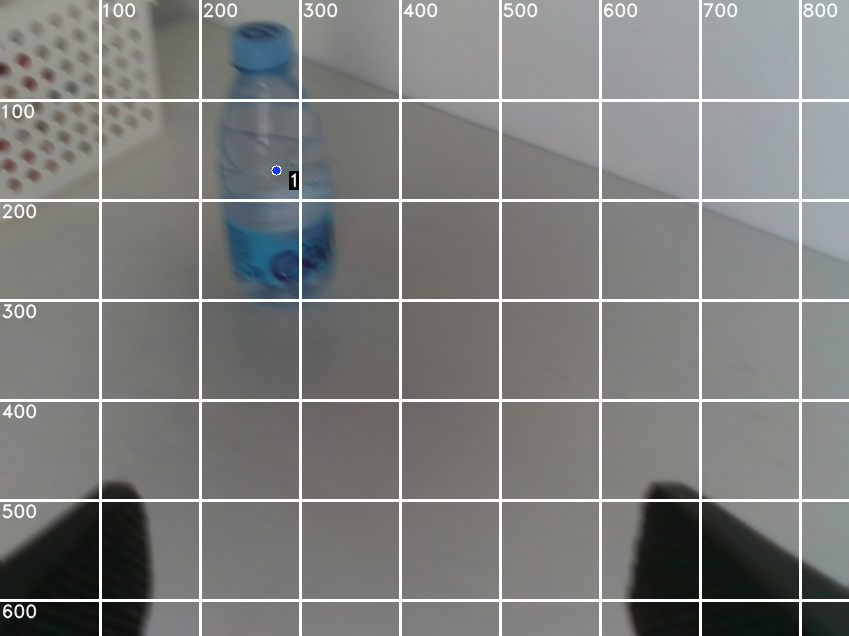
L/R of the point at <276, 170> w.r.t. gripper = Left
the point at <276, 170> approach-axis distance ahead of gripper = 341 millimeters
